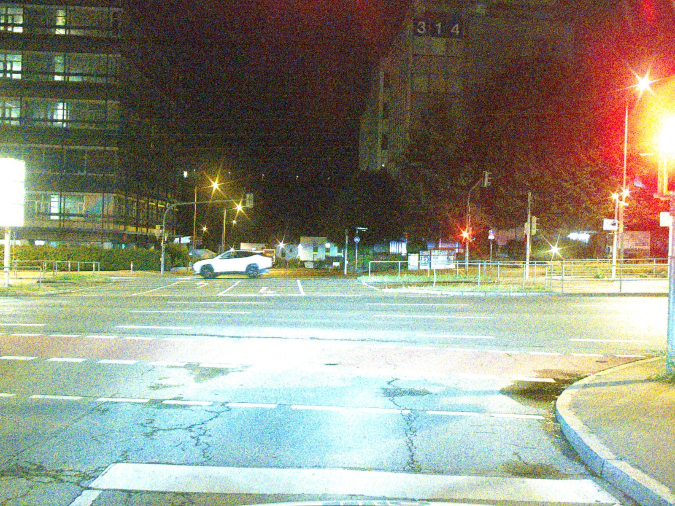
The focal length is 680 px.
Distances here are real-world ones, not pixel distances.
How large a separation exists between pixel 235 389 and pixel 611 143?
47.3m

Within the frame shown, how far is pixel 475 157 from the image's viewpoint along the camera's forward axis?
55.8 metres

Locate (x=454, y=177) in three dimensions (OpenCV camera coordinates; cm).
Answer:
(913, -560, 5315)

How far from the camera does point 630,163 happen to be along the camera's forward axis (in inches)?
1934

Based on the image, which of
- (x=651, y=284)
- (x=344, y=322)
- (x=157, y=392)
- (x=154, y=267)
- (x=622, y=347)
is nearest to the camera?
(x=157, y=392)

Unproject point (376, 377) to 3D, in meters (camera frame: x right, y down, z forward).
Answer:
(0.50, 1.51, 8.65)

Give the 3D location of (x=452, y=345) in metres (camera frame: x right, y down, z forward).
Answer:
(2.01, 1.55, 11.88)

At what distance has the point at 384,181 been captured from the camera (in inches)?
2333

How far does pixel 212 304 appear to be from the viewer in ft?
64.6

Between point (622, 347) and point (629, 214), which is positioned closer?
point (622, 347)

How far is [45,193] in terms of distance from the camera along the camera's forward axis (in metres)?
58.8

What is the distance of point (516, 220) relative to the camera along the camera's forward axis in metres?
55.5

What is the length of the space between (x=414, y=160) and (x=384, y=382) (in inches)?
1833

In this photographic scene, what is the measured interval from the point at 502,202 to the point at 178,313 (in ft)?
135

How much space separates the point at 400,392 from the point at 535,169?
46.9 metres

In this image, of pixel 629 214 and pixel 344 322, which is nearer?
pixel 344 322

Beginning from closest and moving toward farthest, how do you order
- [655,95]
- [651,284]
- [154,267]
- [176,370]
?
[176,370]
[651,284]
[655,95]
[154,267]

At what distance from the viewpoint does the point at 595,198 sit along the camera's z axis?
1974 inches

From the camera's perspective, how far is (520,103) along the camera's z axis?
54241 millimetres

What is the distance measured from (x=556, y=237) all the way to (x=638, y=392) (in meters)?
57.5

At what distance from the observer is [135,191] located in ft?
209

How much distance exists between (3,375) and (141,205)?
6108 centimetres
